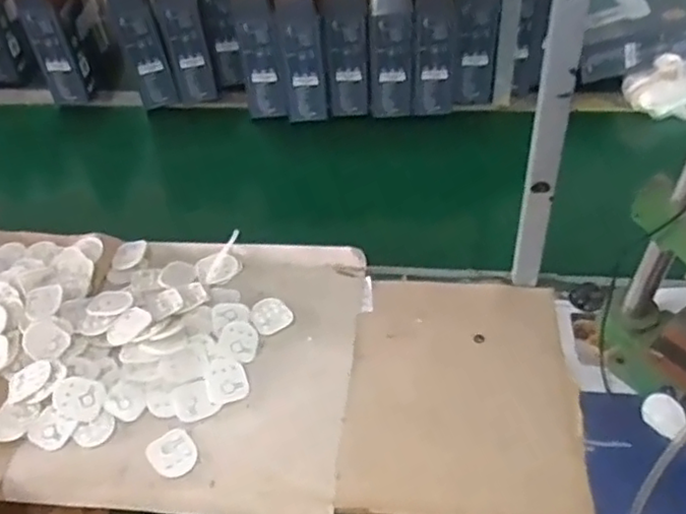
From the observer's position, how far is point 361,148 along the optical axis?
140.4 cm

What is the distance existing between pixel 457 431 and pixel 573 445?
0.427 ft

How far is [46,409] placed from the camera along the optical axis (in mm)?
816

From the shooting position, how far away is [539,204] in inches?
31.99

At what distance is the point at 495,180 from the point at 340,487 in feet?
2.776

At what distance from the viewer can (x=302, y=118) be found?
47.96 inches

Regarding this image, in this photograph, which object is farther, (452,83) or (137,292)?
(452,83)

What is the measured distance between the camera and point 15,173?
5.104 ft

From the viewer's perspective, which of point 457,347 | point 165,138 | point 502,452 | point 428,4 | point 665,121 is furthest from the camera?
point 165,138

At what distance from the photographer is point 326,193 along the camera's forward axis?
1.451 meters

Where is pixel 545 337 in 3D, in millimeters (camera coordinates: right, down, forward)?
(255, 102, 848)

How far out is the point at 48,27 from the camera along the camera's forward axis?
1.166 meters

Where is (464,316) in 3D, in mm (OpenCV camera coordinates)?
(161, 79, 888)

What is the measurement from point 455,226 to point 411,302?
2.025ft

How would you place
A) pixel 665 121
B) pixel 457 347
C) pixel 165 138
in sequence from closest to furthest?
pixel 457 347 → pixel 665 121 → pixel 165 138

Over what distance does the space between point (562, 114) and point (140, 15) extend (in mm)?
786

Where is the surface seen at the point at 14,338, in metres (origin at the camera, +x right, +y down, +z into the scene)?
(-0.435, 0.108, 0.885)

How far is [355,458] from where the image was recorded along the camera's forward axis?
30.25 inches

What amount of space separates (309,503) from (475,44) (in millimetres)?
791

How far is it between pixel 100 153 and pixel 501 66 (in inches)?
33.31

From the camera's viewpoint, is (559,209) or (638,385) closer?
(638,385)

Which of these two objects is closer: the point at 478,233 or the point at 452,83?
the point at 452,83

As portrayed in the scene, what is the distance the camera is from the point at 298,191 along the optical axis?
1.445 metres
